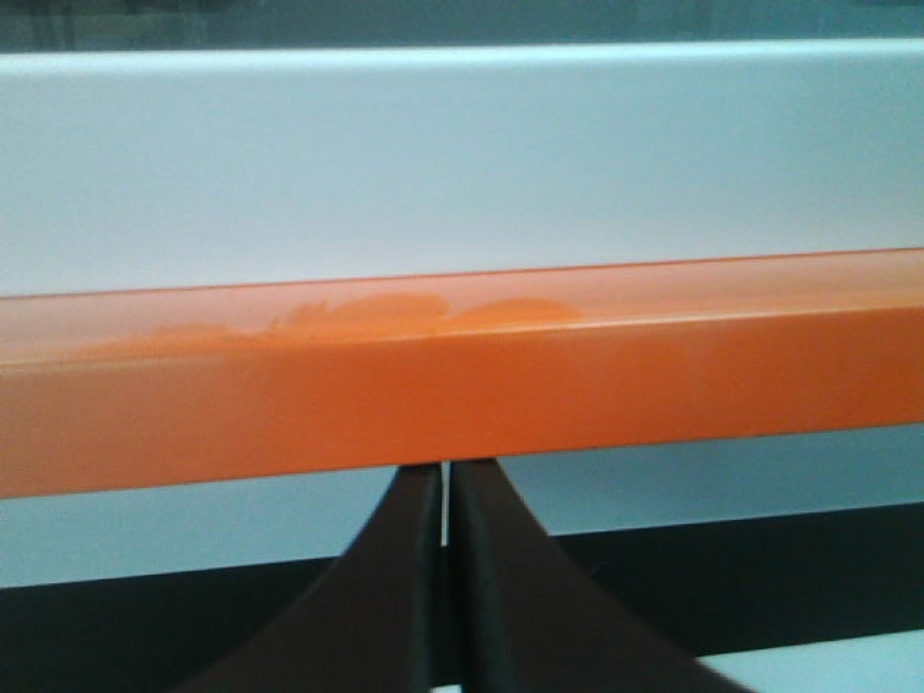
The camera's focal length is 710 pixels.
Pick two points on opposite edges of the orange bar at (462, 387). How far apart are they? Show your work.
Physical size ≈ 3.0 cm
Endpoints: (456, 277), (466, 457)
Size in the image = √((466 - 456)² + (457 - 277)²) = 180 px
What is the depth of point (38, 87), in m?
0.11
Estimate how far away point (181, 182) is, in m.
0.12
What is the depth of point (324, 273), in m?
0.12
